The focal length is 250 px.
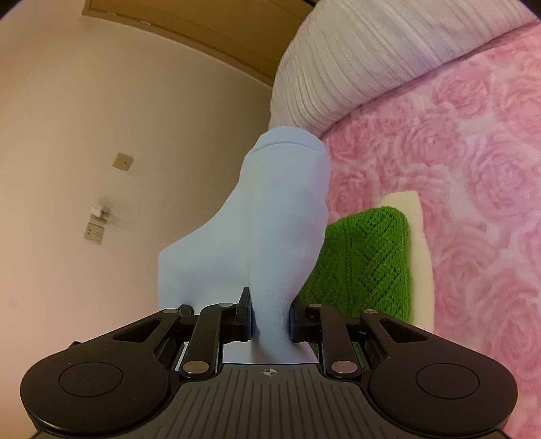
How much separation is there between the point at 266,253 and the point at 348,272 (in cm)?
20.3

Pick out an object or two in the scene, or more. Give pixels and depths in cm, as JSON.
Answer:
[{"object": "blanket", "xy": [473, 168], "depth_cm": 26.2}, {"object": "knit", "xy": [365, 256], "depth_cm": 28.0}]

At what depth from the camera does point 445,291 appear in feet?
0.852

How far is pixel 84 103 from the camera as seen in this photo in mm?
1021

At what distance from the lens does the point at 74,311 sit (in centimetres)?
83.2

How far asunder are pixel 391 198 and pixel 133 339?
0.365 meters

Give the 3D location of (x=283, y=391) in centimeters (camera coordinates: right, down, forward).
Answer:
(0.3, 3.6, 5.0)

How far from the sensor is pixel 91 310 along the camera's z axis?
88.2 centimetres

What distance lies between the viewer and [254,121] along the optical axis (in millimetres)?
1745

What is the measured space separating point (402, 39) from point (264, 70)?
1.874 meters

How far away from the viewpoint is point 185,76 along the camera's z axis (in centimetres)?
149.0

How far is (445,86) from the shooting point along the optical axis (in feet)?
1.027

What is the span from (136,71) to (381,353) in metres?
1.885

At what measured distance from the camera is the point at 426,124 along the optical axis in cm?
34.4

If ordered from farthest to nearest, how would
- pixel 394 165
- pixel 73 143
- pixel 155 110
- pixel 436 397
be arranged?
pixel 155 110, pixel 73 143, pixel 394 165, pixel 436 397

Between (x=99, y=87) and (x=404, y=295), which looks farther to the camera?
(x=99, y=87)

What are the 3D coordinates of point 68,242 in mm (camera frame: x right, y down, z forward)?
(-914, 40, 887)

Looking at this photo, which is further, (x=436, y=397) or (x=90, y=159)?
(x=90, y=159)
